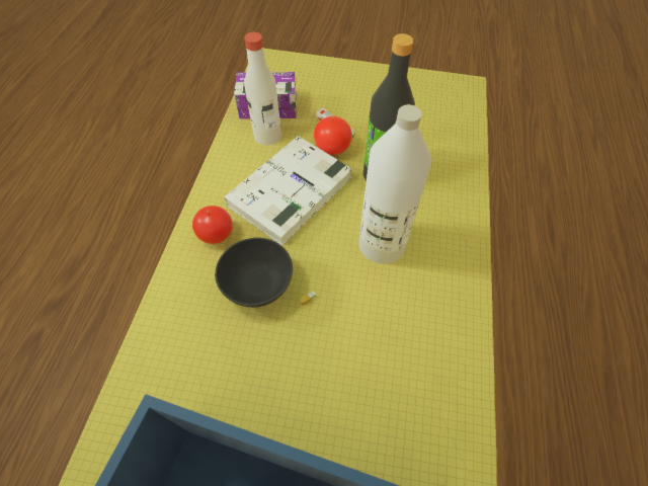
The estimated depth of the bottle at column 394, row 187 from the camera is sixty centimetres.
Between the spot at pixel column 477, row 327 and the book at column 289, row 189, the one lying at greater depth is the book at column 289, row 189.
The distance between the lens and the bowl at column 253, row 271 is seventy-seven centimetres.
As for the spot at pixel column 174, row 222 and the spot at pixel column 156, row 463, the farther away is the spot at pixel column 174, row 222.
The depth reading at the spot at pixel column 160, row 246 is one hundred ninety centimetres.
